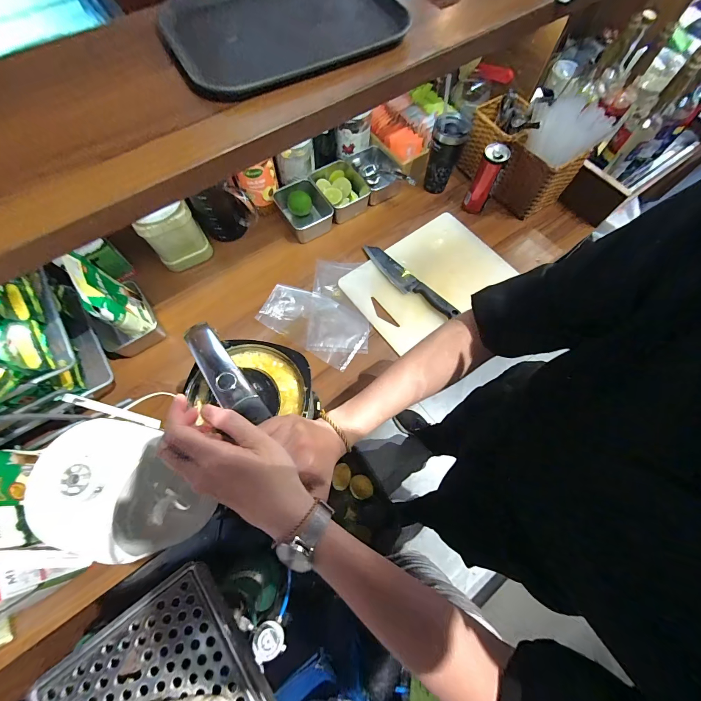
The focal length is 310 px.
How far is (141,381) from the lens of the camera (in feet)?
2.066

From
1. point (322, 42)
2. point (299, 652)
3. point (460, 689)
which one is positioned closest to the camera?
point (460, 689)

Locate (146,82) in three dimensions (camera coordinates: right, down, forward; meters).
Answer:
(-0.291, -0.383, 0.449)

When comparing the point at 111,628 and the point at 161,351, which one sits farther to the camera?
the point at 161,351

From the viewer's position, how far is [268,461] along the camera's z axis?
0.870 feet

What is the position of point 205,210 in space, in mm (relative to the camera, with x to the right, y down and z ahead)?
(-306, -296, 662)

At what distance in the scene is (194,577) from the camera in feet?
1.061

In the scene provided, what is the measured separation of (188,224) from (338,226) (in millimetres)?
329

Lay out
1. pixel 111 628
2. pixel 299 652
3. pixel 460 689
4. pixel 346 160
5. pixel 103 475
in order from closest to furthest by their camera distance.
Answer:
1. pixel 460 689
2. pixel 111 628
3. pixel 103 475
4. pixel 299 652
5. pixel 346 160

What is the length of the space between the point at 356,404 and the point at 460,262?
0.511 metres

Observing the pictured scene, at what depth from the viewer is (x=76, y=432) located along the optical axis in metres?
0.468

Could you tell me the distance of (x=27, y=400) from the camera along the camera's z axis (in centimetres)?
48.5

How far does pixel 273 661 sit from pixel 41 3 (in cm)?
249.1

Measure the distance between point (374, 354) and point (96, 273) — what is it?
0.542 m

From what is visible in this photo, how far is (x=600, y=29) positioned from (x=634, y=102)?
13.26 inches

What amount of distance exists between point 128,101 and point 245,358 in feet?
1.302

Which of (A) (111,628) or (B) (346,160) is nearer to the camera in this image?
(A) (111,628)

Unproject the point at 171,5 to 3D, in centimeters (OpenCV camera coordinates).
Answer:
(-28.3, -54.6, 49.6)

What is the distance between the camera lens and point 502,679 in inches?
9.15

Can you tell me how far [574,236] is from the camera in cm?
76.5

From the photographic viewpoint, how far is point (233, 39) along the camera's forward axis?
0.566 m

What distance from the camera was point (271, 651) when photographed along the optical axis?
598mm

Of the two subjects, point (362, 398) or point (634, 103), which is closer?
point (362, 398)
